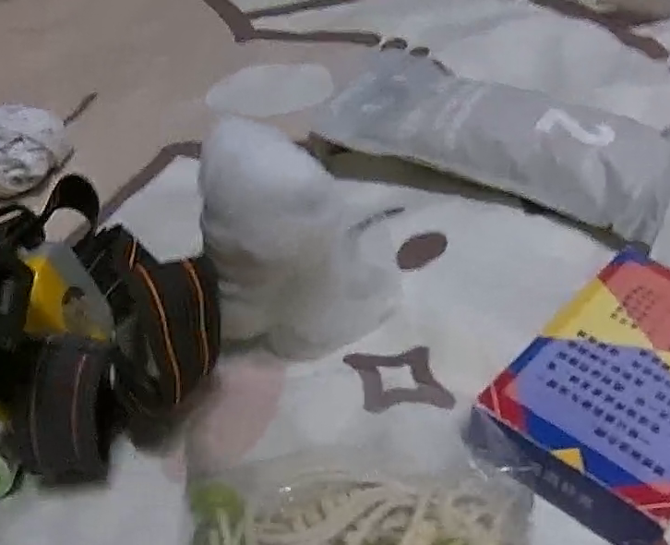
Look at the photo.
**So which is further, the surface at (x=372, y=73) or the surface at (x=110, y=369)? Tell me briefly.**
The surface at (x=372, y=73), I'd say.

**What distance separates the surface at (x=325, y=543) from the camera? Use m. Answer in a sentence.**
It's roughly 0.119 m from the lens.

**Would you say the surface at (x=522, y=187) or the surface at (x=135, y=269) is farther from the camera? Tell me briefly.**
The surface at (x=522, y=187), by depth.

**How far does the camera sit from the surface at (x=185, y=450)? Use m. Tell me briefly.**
Maybe 0.190 m.

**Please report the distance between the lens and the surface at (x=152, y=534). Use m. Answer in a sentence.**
That's 0.170 m.

